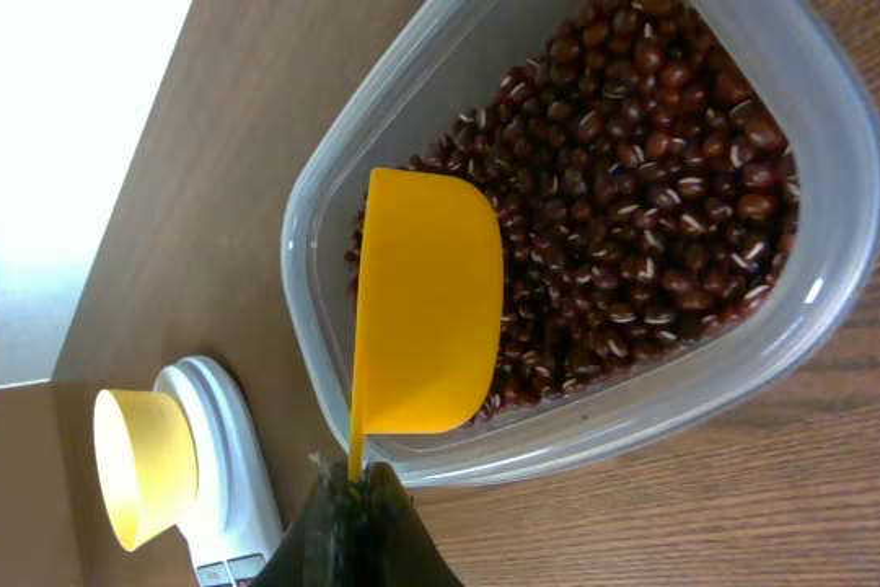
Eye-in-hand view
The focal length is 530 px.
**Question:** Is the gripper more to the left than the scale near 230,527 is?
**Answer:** no

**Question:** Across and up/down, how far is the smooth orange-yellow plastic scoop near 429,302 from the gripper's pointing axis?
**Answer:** right: 1.2 centimetres, then up: 2.8 centimetres

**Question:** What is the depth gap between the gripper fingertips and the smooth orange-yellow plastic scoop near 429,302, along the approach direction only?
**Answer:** about 1.9 centimetres

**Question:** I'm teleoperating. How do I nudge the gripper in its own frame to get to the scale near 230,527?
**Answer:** left: 9.9 centimetres, then down: 24.3 centimetres, then forward: 20.5 centimetres

